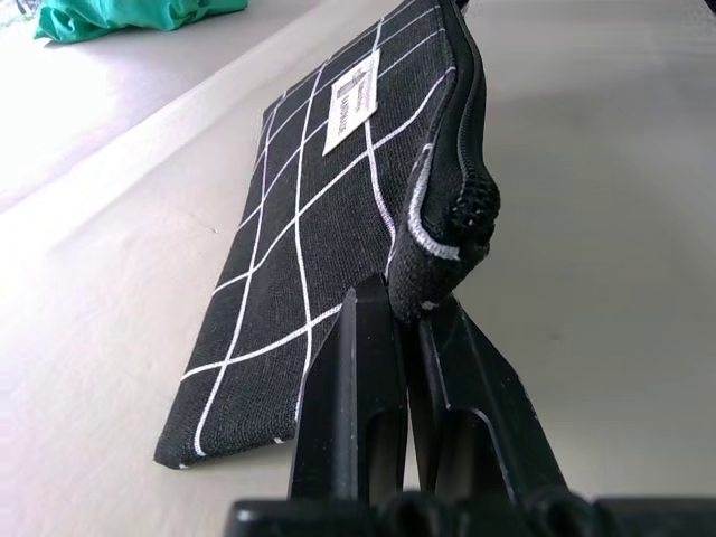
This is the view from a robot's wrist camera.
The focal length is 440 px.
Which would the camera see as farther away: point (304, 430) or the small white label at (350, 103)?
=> the small white label at (350, 103)
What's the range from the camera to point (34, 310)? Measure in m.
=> 0.184 m
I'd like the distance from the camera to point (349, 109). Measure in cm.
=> 16.8 cm
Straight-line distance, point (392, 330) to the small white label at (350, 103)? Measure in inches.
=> 4.9 in
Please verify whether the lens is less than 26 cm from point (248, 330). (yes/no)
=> yes
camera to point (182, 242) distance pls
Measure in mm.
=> 206 mm
